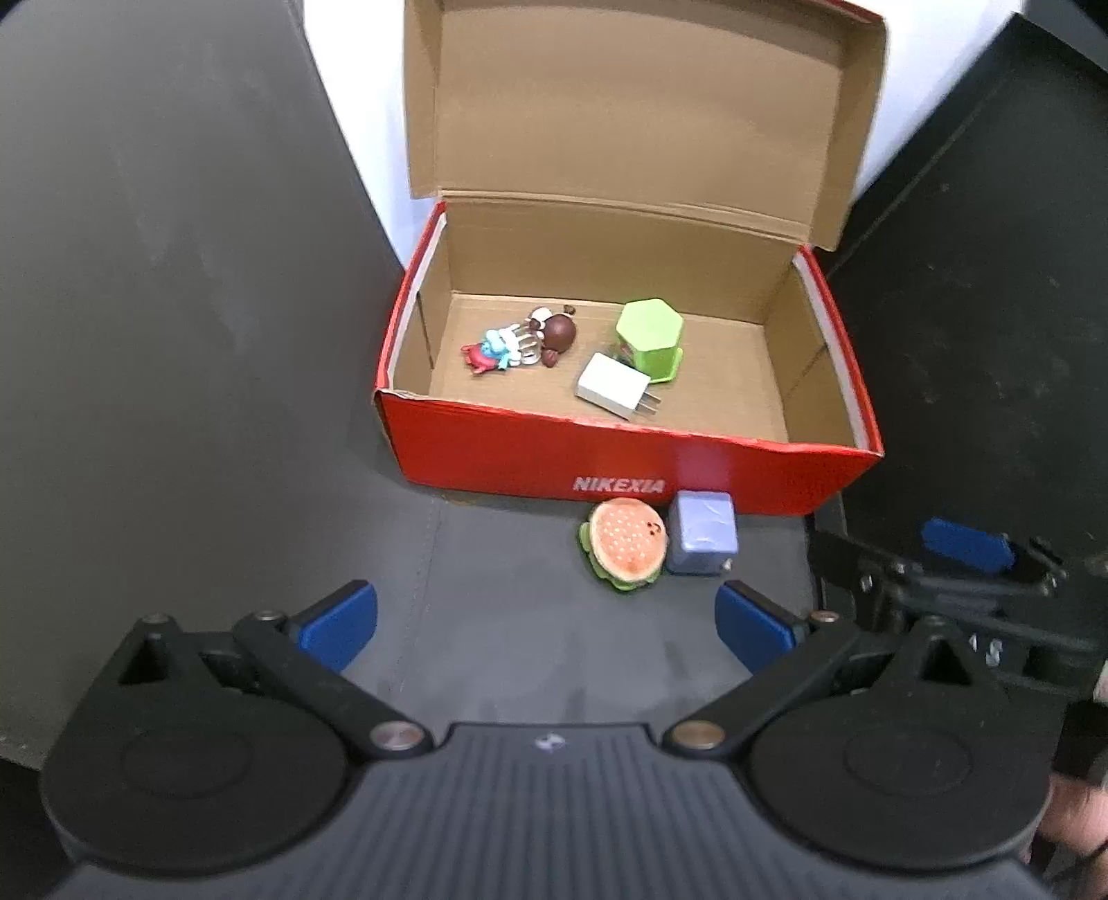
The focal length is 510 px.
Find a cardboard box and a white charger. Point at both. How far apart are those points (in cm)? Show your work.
Cardboard box: pixel (606, 154), depth ~ 34.5 cm
White charger: pixel (613, 385), depth ~ 39.7 cm
Offset in the image plane ~ 17.9 cm
Depth offset = 39.7 - 34.5 = 5.2 cm
Straight-line distance = sqrt(offset in the image plane**2 + depth offset**2) = sqrt(17.9**2 + 5.2**2) = 18.6 cm
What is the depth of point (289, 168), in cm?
23.8
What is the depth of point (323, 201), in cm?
27.8
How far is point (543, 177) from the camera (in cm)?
36.0
